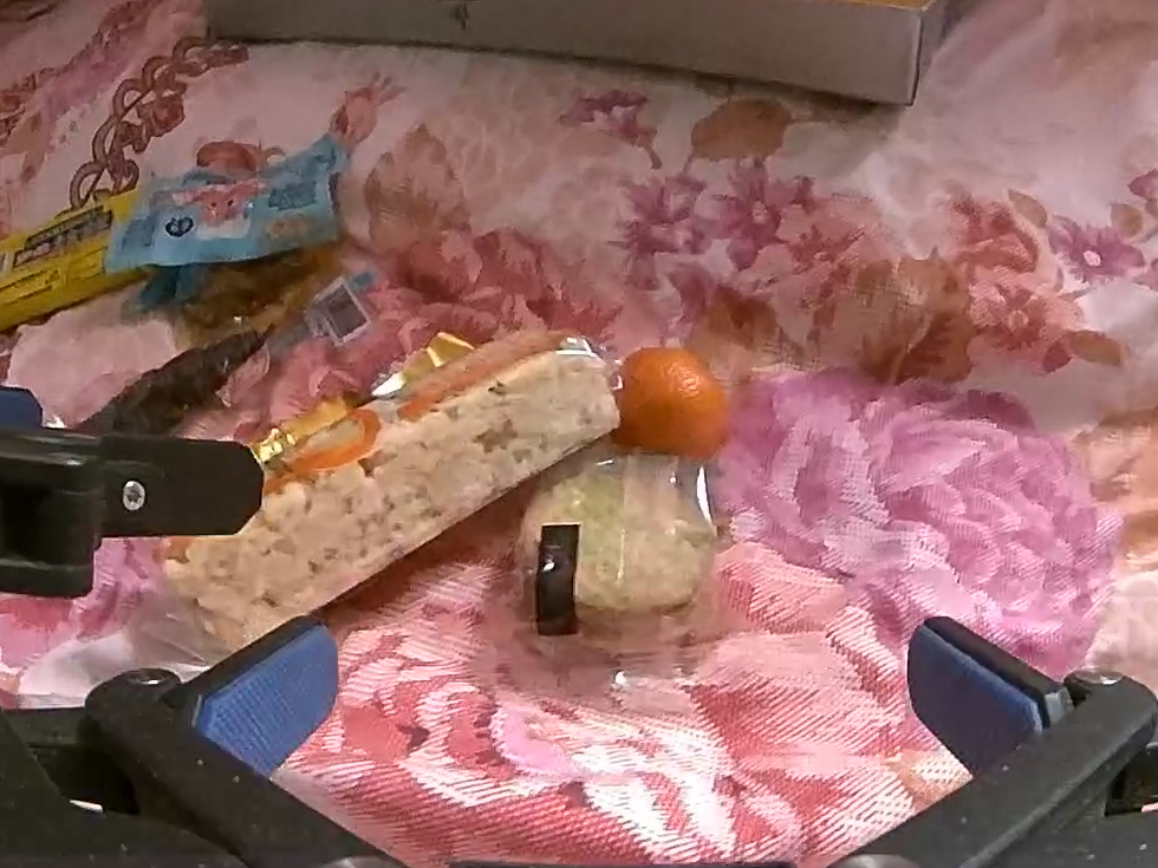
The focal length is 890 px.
Is the long rice-cracker pack too wide to grasp if the fingers open to 2.7 cm? (yes/no)
Yes.

Compared to the round wrapped rice cake, which way vertically is the blue packet in the image, down or up?
Up.

Without touching the camera, which way should the blue packet be moved sideways so that it's centred horizontally in the frame?
Right.

Move the yellow bar, not the camera: which way, horizontally, gets it centred in the image?
Right.

